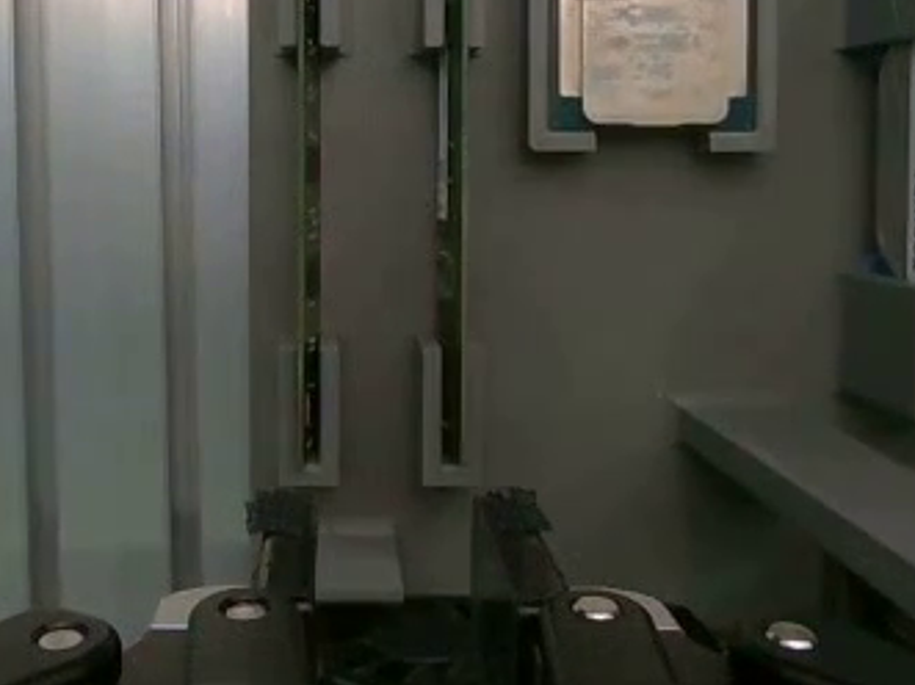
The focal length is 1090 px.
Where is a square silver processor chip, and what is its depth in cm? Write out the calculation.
Pixel: (664, 17)
Opposite edges: (581, 41), (747, 41)
Size in pixels = 747 - 581 = 166 px
Real size ≈ 4.3 cm
Distance = focal length × real size / size in pixels = 1090 × 4.3 / 166 = 28.2 cm
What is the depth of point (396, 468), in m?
0.292
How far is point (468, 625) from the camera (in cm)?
25.7
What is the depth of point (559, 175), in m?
0.291
